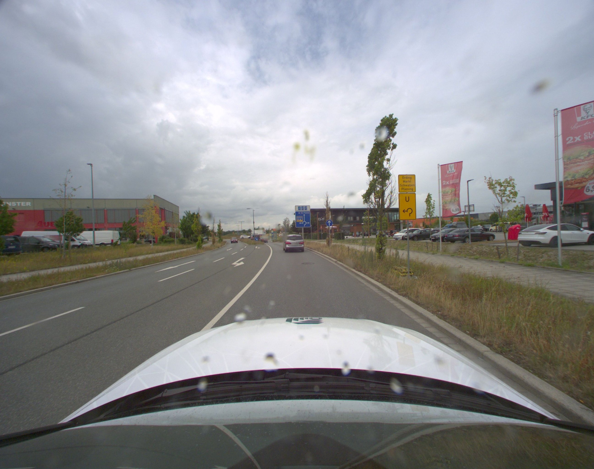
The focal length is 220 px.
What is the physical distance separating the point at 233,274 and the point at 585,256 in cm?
1828

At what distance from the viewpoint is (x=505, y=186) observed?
42.1 feet

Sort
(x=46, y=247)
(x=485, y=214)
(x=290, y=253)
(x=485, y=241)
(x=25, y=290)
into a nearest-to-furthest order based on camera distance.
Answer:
(x=25, y=290) → (x=485, y=214) → (x=290, y=253) → (x=485, y=241) → (x=46, y=247)

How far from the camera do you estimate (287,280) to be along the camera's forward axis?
7.38 meters

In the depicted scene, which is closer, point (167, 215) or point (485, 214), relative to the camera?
point (485, 214)

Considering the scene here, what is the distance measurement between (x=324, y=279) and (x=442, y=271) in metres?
3.92

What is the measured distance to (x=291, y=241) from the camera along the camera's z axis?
19.1 meters

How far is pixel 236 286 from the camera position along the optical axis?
6749 millimetres

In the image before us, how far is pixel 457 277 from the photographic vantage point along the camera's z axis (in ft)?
21.2

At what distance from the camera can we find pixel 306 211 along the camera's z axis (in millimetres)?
36365

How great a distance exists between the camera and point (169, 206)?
65050 millimetres

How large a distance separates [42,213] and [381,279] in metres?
77.2

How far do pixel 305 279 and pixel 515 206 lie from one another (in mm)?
13052

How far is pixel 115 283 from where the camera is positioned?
27.4ft

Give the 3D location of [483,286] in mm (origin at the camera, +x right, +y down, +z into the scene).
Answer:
(4395, 1264, 5343)

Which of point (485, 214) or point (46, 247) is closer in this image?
point (485, 214)

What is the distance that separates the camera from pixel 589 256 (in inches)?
467

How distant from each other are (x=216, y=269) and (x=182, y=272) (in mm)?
1510

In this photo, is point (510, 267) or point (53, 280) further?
point (53, 280)

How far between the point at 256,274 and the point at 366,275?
427 centimetres

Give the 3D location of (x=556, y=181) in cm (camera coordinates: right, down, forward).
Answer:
(1097, -220, 954)

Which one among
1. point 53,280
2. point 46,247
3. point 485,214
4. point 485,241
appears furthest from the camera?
point 46,247

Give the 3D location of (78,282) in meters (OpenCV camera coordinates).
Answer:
(-9.03, 1.98, 9.02)
